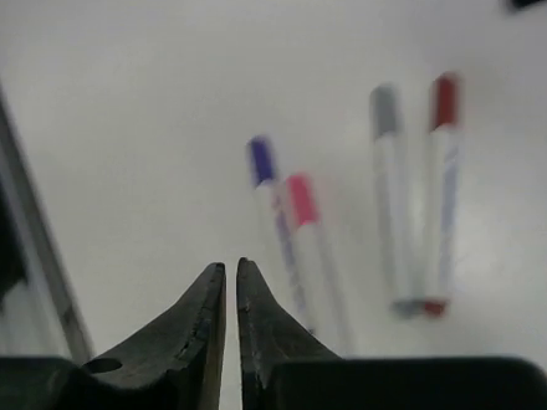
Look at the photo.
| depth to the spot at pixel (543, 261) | 23 cm |
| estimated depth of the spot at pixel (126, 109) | 36 cm |
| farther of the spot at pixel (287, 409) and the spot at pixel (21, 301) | the spot at pixel (21, 301) |
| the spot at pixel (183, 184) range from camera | 32 cm |
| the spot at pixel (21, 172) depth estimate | 39 cm |
